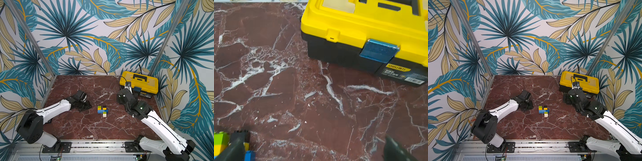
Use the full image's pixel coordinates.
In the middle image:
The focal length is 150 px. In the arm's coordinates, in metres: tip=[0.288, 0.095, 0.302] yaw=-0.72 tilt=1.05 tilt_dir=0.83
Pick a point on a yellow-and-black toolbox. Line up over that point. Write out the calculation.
Yellow-and-black toolbox: at (387, 29)
Where the gripper would land: (308, 159)
Offset right in the picture ≈ 0.148 m
Offset up in the picture ≈ 0.199 m
Picture right, in the arm's axes = (cos(yaw), sin(yaw)) = (cos(-0.72), sin(-0.72)) = (0.752, -0.659)
Picture up, in the arm's axes = (-sin(yaw), cos(yaw)) = (0.659, 0.752)
Move = offset right * picture right + offset up * picture up = 0.148 * (0.752, -0.659) + 0.199 * (0.659, 0.752) = (0.242, 0.052) m
Target = tip + move = (0.288, 0.095) + (0.242, 0.052) = (0.530, 0.147) m
Length of the move = sqrt(0.242^2 + 0.052^2) = 0.248 m
Lined up already (within 0.02 m)? 0.248 >= 0.02, so no
